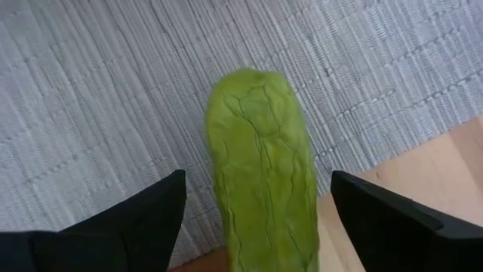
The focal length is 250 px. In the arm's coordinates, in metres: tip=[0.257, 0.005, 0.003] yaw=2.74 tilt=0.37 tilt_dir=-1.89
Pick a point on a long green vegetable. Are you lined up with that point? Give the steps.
Long green vegetable: pixel (263, 166)
Spot straight below the gripper: (263, 179)
Offset right in the picture ≈ -0.001 m
Offset up in the picture ≈ 0.007 m
Picture right, in the arm's axes = (cos(yaw), sin(yaw)) = (cos(2.74), sin(2.74)) = (-0.920, 0.391)
Picture up, in the arm's axes = (-sin(yaw), cos(yaw)) = (-0.391, -0.920)
Move = offset right × picture right + offset up × picture up = -0.001 × (-0.920, 0.391) + 0.007 × (-0.391, -0.920) = (-0.002, -0.007) m
Target = tip + move = (0.257, 0.005) + (-0.002, -0.007) = (0.255, -0.002) m
Length of the move = √((-0.002)² + (-0.007)²) = 0.007 m
Lined up (within 0.02 m)? 0.007 < 0.02, so yes
